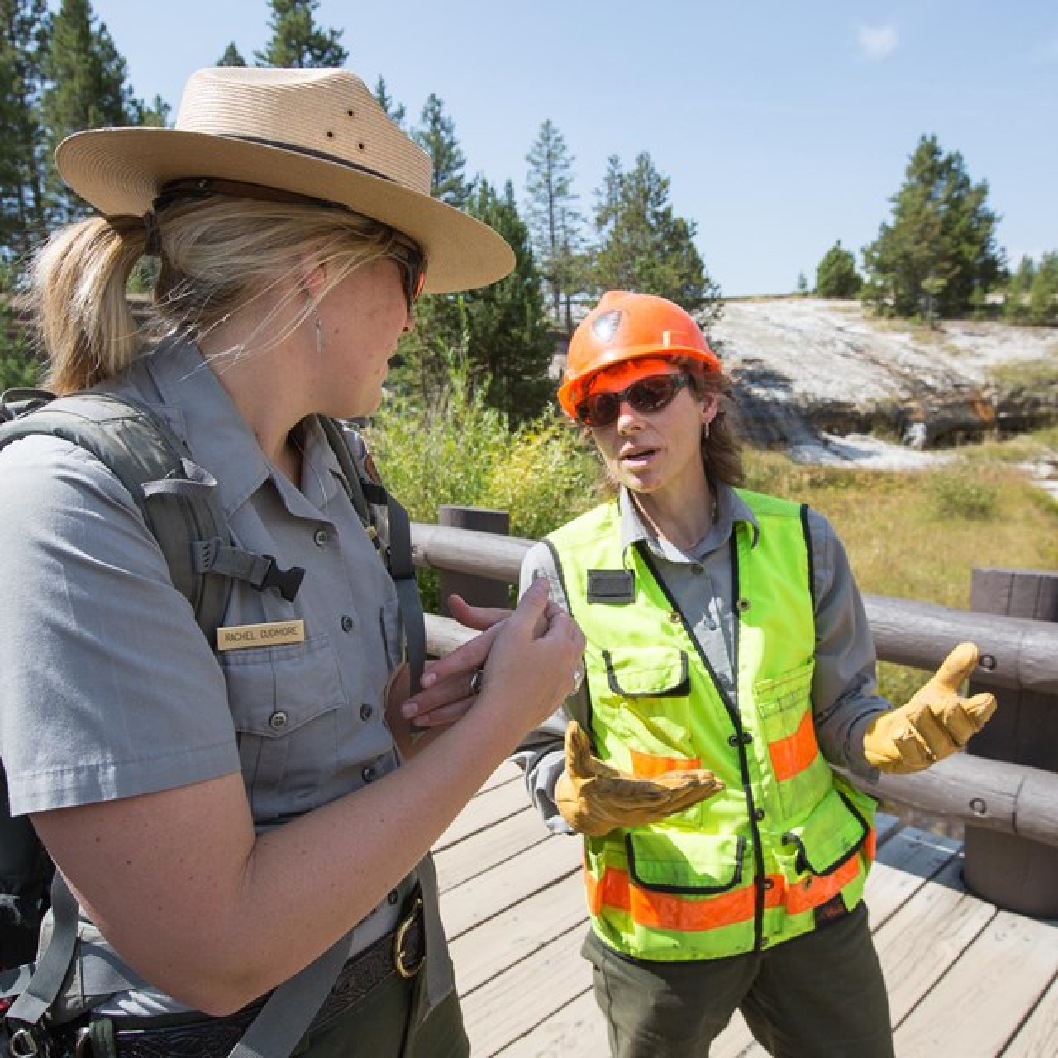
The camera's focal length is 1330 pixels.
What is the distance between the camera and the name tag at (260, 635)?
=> 109.3 cm
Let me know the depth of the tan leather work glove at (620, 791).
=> 142.0 cm
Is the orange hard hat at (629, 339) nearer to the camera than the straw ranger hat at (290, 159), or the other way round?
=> The straw ranger hat
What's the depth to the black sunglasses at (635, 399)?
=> 166.7 cm
